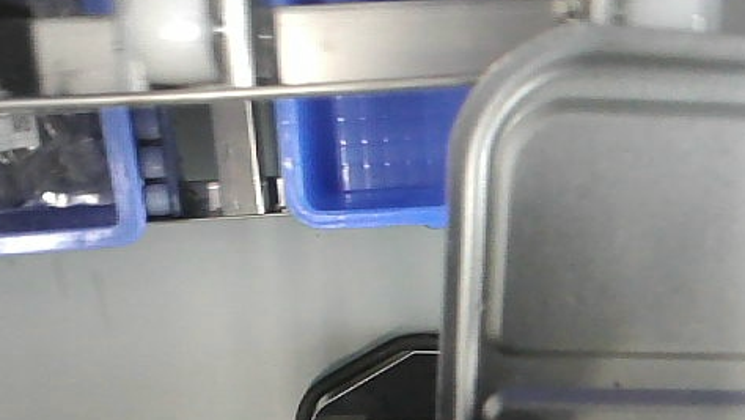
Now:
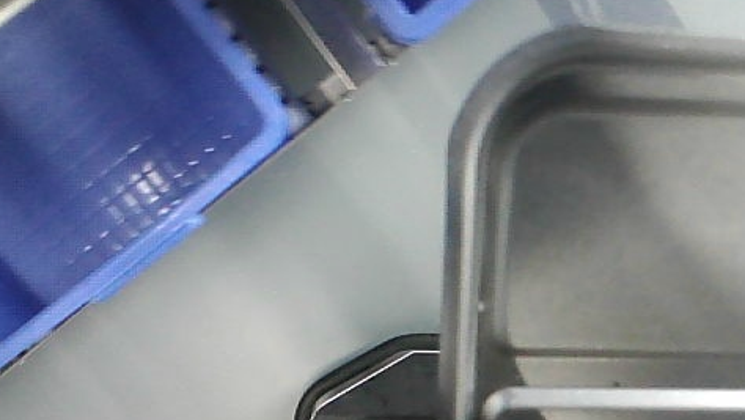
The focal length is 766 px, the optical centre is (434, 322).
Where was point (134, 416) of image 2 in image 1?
[135, 418]
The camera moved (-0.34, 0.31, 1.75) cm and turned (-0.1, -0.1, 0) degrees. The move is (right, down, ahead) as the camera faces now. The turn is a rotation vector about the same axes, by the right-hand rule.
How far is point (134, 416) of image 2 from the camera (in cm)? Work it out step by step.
In image 1: (135, 418)
Lens distortion: small
Without the rotation = (135, 418) rotated by (0.1, 0.1, 0) degrees = (137, 417)
Disparity in x = 137 - 134 = 3 px, too small to triangulate
Depth: about 94.4 cm
